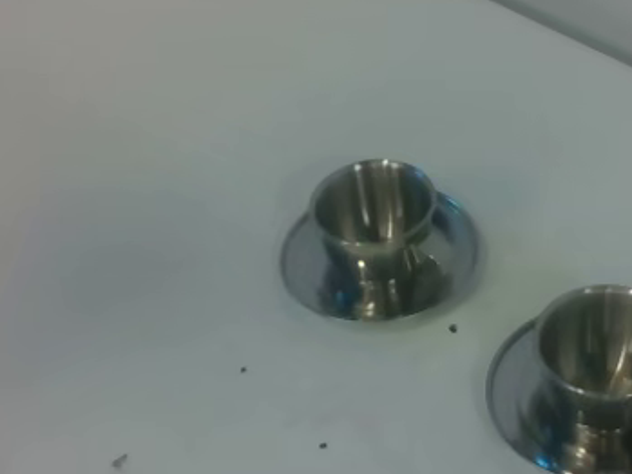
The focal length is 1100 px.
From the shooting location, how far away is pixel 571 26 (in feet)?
2.277

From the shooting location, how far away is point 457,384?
49.1 cm

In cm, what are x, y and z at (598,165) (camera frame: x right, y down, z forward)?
(15.0, -3.8, 58.0)

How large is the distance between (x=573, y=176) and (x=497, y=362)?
0.457 feet

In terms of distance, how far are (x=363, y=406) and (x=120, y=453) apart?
109 mm

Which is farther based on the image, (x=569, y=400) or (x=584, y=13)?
(x=584, y=13)

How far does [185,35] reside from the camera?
2.338ft

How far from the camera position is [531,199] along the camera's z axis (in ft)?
1.868

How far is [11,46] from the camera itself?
2.393 ft

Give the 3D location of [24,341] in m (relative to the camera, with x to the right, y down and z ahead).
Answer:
(-0.141, 0.051, 0.547)

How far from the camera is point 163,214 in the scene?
59.9 cm

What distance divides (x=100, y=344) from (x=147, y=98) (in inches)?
7.48

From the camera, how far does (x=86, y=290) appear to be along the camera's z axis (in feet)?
1.858

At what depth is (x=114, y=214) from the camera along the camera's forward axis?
0.604 meters

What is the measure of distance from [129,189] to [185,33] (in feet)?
0.467

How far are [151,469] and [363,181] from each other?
17.1cm

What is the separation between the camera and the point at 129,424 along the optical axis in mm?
502

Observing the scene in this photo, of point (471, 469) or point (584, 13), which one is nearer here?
point (471, 469)

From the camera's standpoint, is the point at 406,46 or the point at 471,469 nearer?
the point at 471,469

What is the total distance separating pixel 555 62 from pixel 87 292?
0.297 meters

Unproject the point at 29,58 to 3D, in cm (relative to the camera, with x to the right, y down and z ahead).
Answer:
(-17.8, -11.1, 71.7)
